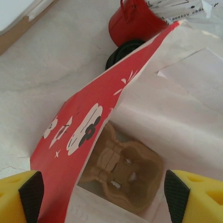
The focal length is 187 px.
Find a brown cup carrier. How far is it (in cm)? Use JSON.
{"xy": [121, 168], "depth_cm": 34.2}
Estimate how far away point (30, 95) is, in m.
0.30
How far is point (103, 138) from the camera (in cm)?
30.6
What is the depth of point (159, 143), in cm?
28.2
